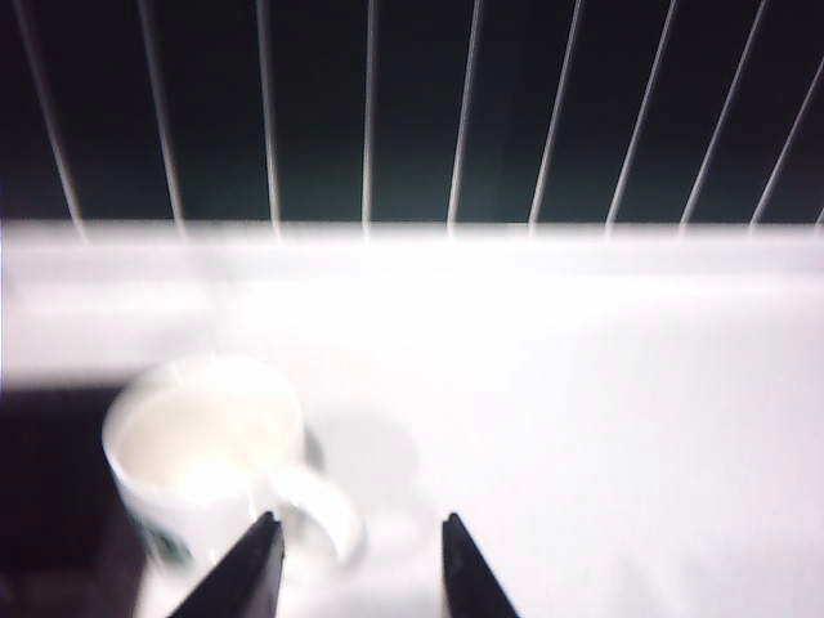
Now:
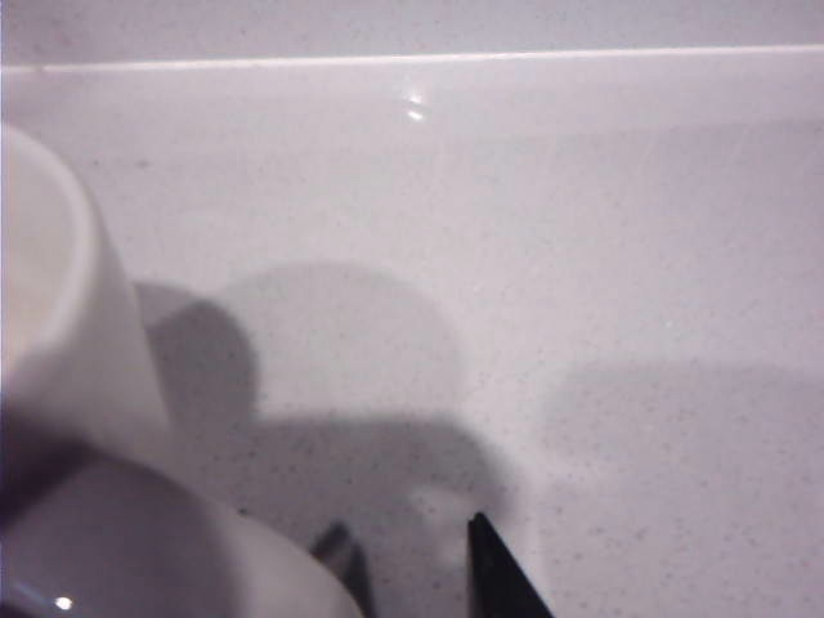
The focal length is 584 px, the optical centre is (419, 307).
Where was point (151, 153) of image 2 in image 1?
[273, 340]
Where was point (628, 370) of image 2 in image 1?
[498, 467]
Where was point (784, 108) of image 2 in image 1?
[636, 322]
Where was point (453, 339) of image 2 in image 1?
[416, 447]
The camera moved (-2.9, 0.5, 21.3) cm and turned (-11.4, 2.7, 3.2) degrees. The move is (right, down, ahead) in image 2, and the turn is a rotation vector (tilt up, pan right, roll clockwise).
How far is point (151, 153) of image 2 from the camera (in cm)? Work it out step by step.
Same point in image 1: (273, 340)
Lens distortion: small
Without the rotation = (273, 340) rotated by (11.4, -2.7, -3.2) degrees = (241, 232)
Disparity in x = 241 - 151 = 90 px
Pixels from centre = 241 - 419 = -178 px
Depth = (focal length · move right - pixels from centre · move ahead) / disparity = (584 · (-2.9) - (-178) · 21.3) / 90 = (-1693.6 - (-3791.4)) / 90 = 2097.8 / 90 = 23.3 cm
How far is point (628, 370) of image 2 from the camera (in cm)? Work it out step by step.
Same point in image 1: (498, 467)
Lens distortion: small
Without the rotation = (498, 467) rotated by (11.4, -2.7, -3.2) degrees = (473, 343)
Disparity in x = 473 - 628 = -155 px
Pixels from centre = 473 - 419 = 54 px
Depth = (focal length · move right - pixels from centre · move ahead) / disparity = (584 · (-2.9) - 54 · 21.3) / (-155) = (-1693.6 - 1150.2) / (-155) = -2843.8 / (-155) = 18.3 cm
